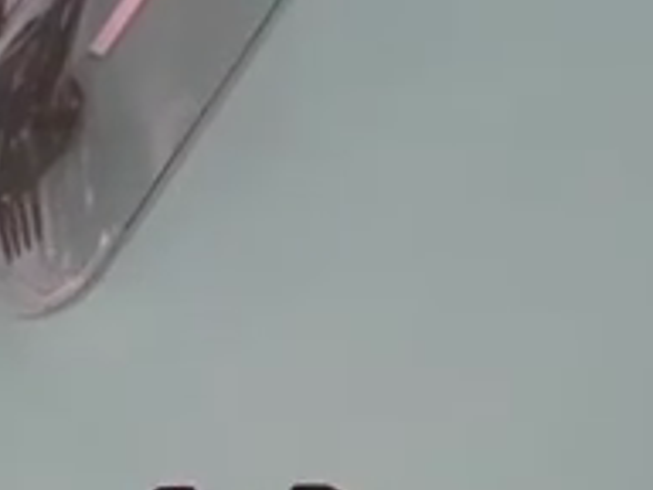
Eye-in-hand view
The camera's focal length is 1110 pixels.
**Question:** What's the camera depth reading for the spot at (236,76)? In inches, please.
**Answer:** 13.6

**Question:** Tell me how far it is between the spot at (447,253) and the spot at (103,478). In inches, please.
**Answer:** 4.4

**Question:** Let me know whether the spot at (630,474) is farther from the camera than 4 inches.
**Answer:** yes

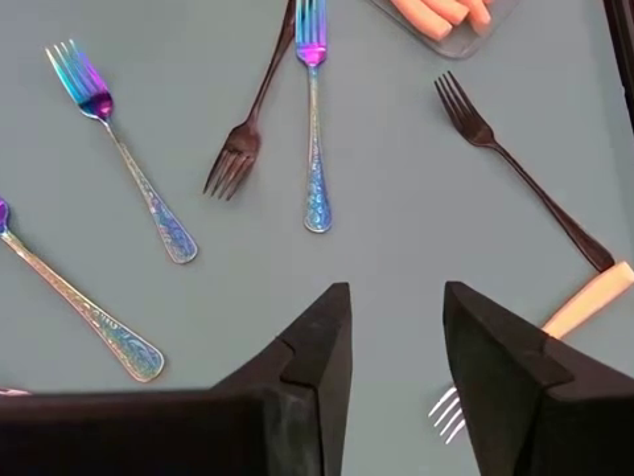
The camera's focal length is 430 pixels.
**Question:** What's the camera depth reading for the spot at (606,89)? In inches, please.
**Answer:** 14.4

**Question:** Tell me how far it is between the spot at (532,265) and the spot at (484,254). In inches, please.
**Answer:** 1.6

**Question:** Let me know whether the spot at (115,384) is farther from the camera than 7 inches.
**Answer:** yes

